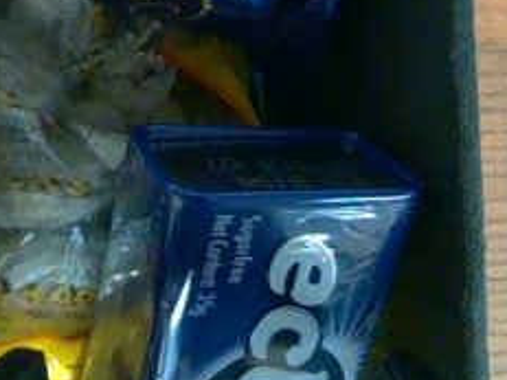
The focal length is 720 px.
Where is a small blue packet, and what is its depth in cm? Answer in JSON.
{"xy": [266, 211], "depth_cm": 9.0}
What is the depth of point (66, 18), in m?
0.122
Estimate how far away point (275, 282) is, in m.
0.094
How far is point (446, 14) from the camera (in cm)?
9.9
